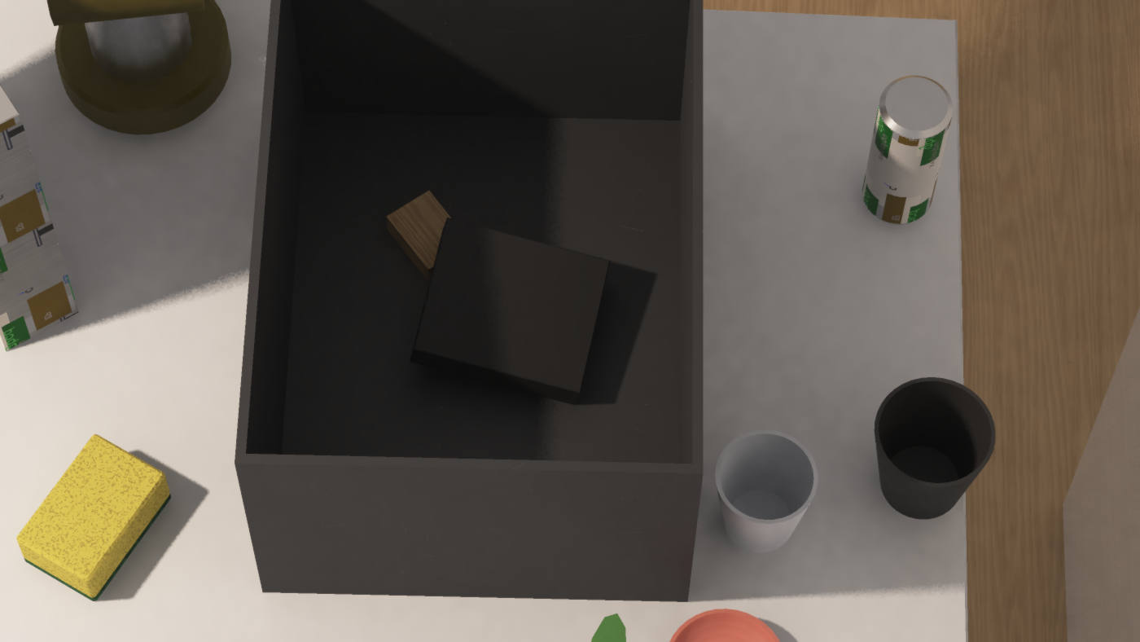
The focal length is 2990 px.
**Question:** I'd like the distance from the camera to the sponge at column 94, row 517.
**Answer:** 7ft from the camera.

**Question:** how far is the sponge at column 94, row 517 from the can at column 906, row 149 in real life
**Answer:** It comes to 2ft.

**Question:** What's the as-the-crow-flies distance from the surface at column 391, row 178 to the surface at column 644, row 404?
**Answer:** The distance is about 1ft.

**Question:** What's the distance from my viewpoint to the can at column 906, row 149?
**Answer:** The can at column 906, row 149 sits about 7ft away.

